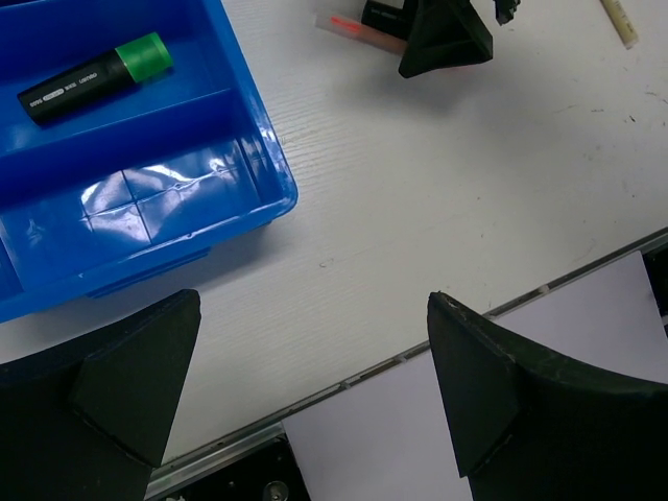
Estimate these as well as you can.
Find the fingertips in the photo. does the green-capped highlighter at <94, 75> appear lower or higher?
higher

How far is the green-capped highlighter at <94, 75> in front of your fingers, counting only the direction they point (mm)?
194 mm

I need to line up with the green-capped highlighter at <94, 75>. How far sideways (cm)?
15.9 cm left

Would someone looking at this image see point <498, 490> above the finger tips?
no

